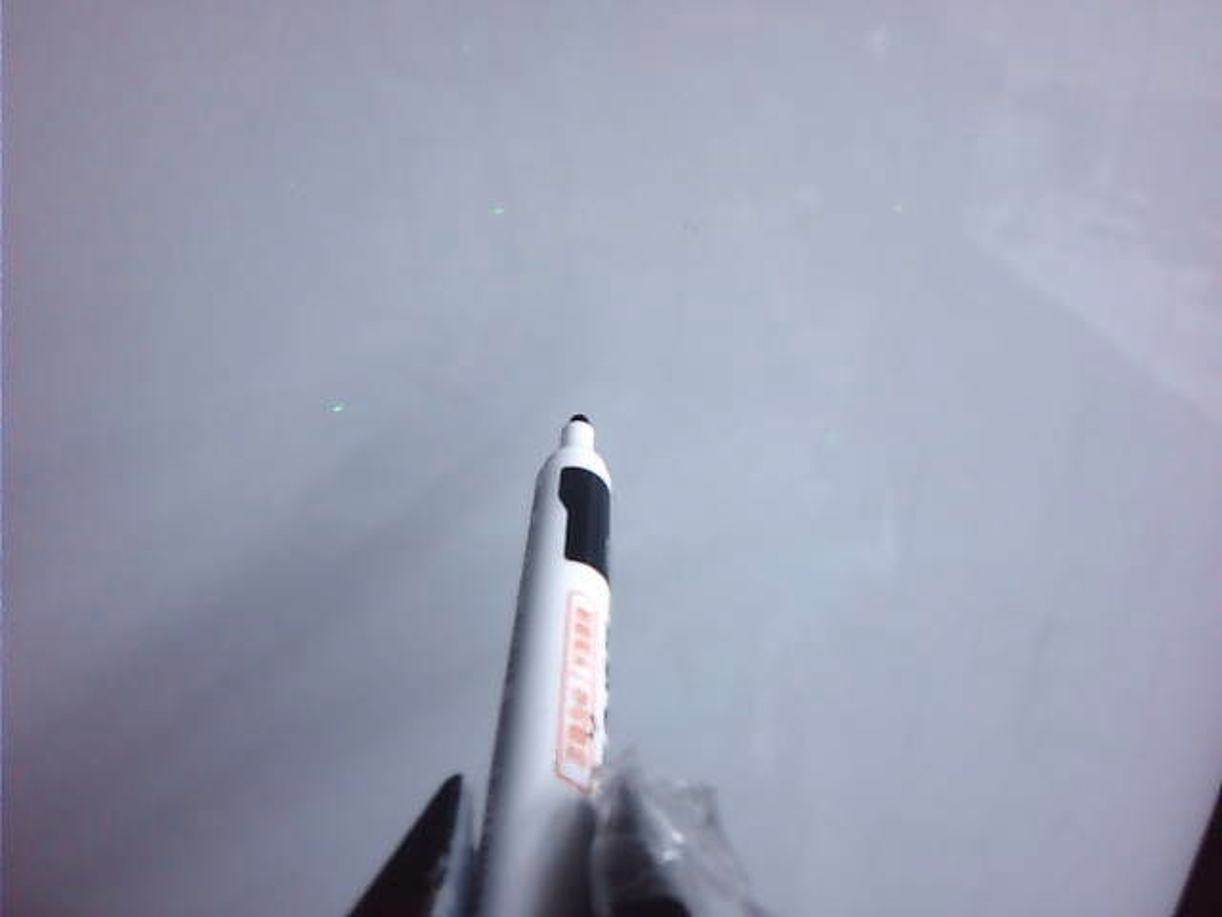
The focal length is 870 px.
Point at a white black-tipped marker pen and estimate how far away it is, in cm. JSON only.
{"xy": [554, 702], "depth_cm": 11.0}
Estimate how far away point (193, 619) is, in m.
0.429
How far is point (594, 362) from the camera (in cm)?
33.0
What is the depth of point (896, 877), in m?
0.397
